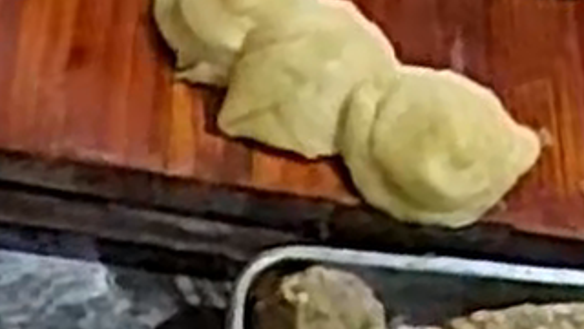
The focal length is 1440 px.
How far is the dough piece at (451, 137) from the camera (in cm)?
69.8
